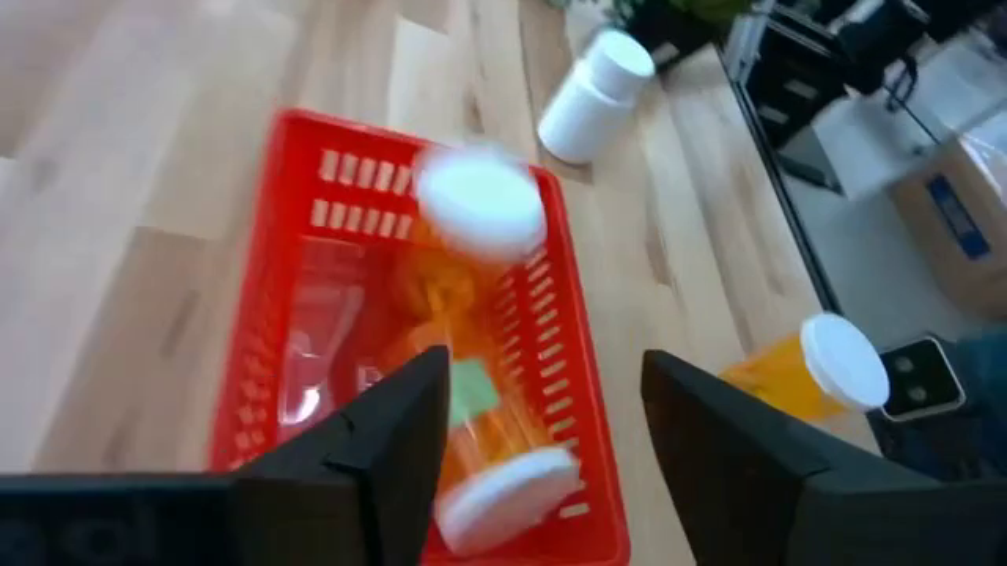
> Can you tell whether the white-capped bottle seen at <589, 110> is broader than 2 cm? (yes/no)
yes
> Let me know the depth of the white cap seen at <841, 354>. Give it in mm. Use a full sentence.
From the viewpoint of this photo, the white cap seen at <841, 354> is 230 mm away.
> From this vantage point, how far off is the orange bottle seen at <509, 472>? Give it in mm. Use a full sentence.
The orange bottle seen at <509, 472> lies at roughly 141 mm from the camera.
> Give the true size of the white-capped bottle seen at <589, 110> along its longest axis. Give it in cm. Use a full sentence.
The real-world length of the white-capped bottle seen at <589, 110> comes to approximately 7.7 cm.
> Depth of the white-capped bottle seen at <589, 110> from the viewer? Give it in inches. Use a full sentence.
Looking through the camera, the white-capped bottle seen at <589, 110> is about 11.4 in away.
